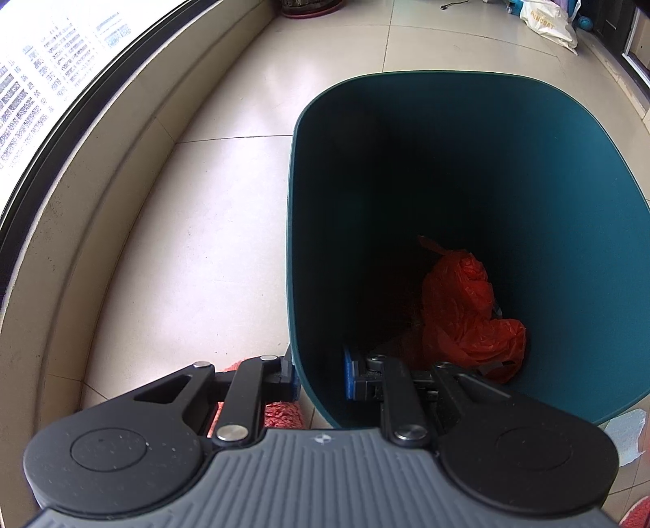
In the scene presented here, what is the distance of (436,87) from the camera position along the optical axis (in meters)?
0.149

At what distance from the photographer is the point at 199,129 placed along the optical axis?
23.34 inches

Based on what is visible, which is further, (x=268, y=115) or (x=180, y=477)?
(x=268, y=115)

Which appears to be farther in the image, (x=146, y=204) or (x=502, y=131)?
(x=146, y=204)

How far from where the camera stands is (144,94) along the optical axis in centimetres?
47.1

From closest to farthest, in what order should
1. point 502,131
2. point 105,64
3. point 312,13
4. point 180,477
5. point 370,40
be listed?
point 180,477, point 502,131, point 105,64, point 370,40, point 312,13

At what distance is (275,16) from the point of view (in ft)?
2.727

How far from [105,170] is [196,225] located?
22.9cm

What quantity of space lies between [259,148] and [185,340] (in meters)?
0.360

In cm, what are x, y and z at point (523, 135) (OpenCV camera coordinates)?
(14.3, -9.5, 16.6)

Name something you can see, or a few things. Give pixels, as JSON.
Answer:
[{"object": "dark teal plastic trash bin", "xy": [466, 227]}]

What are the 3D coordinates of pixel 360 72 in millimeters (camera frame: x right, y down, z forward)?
(84, -450, 583)

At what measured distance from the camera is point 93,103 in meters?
0.387

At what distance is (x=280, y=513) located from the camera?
38 mm

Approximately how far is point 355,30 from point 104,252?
34.81 inches

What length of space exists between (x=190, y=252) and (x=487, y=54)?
0.873 metres

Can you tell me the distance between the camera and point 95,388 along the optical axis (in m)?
0.394

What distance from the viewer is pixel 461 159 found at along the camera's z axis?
0.209 metres
